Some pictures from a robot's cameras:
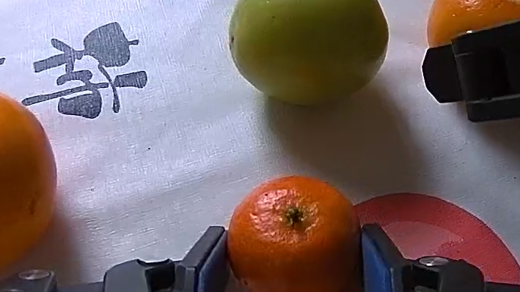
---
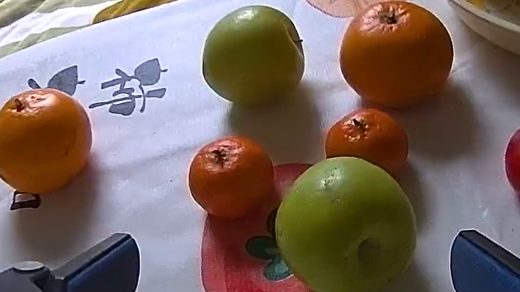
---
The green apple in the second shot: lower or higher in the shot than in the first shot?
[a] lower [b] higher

a

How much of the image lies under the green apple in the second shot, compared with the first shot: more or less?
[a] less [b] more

a

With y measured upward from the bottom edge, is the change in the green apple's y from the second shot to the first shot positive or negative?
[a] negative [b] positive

b

